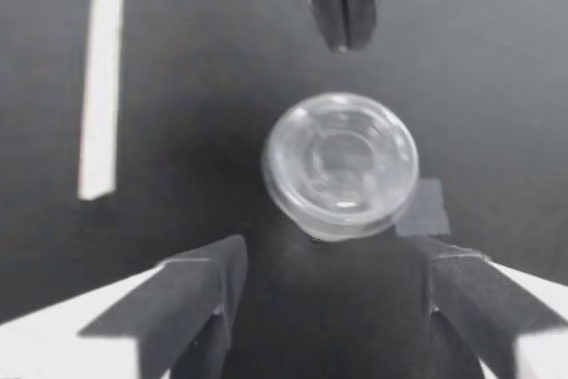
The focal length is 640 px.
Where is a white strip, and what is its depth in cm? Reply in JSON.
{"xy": [98, 145], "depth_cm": 21.6}
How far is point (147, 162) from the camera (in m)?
0.21
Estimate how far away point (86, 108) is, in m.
0.22
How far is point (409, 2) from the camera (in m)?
0.26
